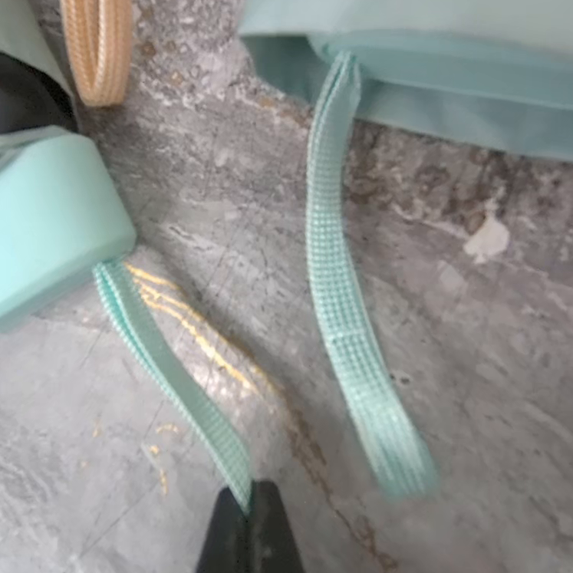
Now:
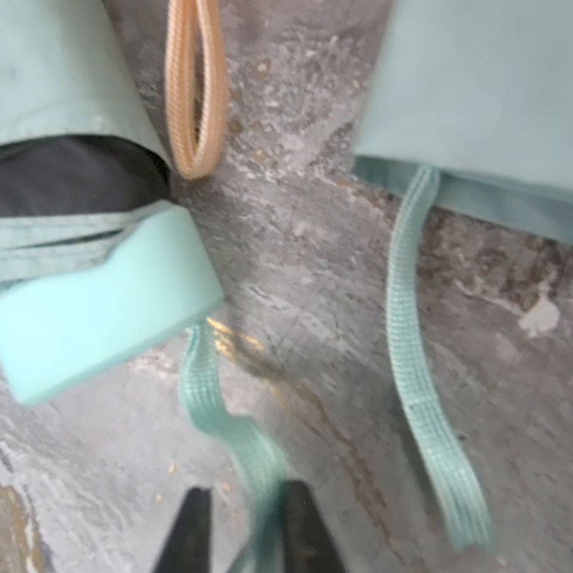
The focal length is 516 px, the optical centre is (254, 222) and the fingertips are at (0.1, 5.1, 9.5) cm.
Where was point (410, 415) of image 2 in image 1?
[332, 351]
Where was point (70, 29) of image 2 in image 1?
out of view
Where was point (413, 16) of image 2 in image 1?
out of view
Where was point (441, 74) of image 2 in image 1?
out of view
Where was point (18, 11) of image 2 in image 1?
out of view
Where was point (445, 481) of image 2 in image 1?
[370, 422]
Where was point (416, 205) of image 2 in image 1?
[333, 108]
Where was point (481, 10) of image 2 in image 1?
out of view
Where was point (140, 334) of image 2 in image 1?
[31, 275]
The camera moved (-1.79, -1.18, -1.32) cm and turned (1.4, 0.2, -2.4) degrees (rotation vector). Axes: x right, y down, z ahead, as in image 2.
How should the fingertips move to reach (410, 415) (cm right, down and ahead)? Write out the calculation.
In image 1: (332, 351)
Lens distortion: small
Corrected for the turn = (332, 351) rotated by (-1.4, -0.2, 2.4) degrees = (325, 368)
Parallax in x = 325 - 410 = -85 px
Pixels from centre = 325 - 254 = 71 px
Depth = (focal length * move right - pixels from centre * move ahead) / parallax = (516 * (-1.79) - 71 * (-1.32)) / (-85) = (-923.64 - (-93.72)) / (-85) = -829.92 / (-85) = 9.8 cm
Right of the camera ≈ 3.0 cm
Down from the camera ≈ 3.4 cm
From the fingertips = (right, down, depth) - fingertips = (3.0, 3.4, 9.8) - (0.1, 5.1, 9.5) = (2.9, -1.7, 0.3) cm
Between the fingers? maybe
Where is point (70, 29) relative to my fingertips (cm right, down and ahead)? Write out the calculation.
In image 1: out of view, so can't triangulate
Depth ≈ 10.4 cm
Right of the camera ≈ -3.7 cm
Down from the camera ≈ -3.6 cm
From the fingertips = (right, down, depth) - fingertips = (-3.7, -3.6, 10.4) - (0.1, 5.1, 9.5) = (-3.8, -8.7, 0.9) cm
Between the fingers? no
